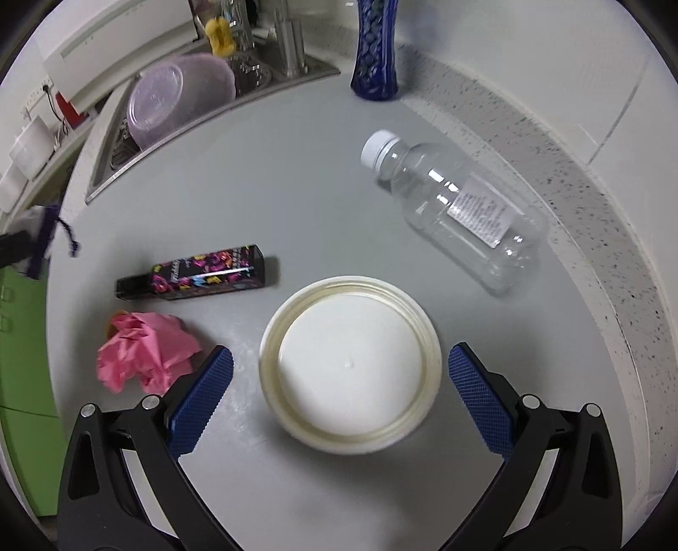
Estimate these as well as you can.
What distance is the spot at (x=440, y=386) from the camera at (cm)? 13.4 cm.
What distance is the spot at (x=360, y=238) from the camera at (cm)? 17.4 cm.
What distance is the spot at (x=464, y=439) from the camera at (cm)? 11.9 cm.
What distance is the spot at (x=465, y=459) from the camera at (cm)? 11.4 cm.
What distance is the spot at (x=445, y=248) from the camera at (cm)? 16.8 cm.
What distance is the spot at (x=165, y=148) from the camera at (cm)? 23.6 cm.
